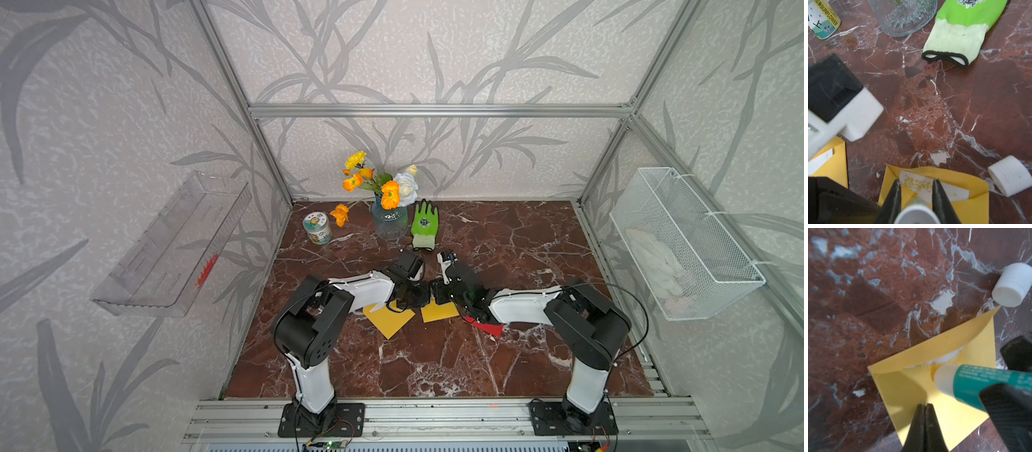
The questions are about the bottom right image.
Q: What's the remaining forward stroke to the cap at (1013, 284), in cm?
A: 3.9 centimeters.
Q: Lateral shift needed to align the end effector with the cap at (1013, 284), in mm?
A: Right by 66 millimeters.
